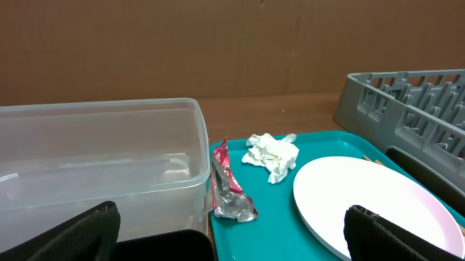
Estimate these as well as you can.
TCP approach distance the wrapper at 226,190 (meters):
0.165
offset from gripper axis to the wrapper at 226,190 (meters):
0.008 left, then 0.127 down
